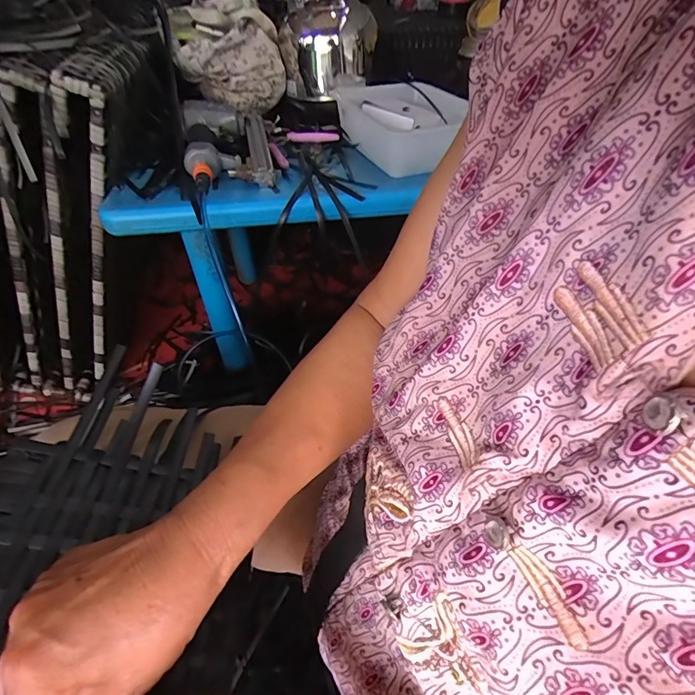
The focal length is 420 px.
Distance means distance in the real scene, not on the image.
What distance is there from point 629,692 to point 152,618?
0.192 m

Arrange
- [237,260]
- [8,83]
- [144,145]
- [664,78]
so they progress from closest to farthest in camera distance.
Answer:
[664,78], [8,83], [144,145], [237,260]

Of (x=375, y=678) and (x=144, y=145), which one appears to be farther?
(x=144, y=145)

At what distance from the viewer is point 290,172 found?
70.1 centimetres

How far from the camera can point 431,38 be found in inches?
40.67

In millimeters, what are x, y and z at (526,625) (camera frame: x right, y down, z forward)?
(66, 102, 154)

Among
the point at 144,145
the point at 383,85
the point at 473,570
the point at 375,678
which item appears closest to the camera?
the point at 473,570

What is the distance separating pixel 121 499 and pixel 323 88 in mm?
839

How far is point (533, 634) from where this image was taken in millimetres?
153

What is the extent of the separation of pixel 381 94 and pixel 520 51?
0.735 m

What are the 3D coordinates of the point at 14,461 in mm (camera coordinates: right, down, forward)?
(-235, 81, 299)

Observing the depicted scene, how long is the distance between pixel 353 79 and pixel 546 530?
938mm

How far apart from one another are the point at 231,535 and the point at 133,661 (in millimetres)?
66

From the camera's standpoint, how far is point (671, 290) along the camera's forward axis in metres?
0.126

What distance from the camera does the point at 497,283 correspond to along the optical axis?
0.590ft

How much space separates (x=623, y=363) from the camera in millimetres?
134

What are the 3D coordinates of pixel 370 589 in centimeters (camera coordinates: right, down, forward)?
(1.4, 14.7, 25.6)

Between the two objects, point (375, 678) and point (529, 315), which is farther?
point (375, 678)

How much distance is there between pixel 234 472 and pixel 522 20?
0.868ft

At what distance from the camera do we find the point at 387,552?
8.34 inches

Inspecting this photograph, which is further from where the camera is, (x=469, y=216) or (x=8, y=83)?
(x=8, y=83)

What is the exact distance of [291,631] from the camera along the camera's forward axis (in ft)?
2.218

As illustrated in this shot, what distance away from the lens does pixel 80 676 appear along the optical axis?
190 mm
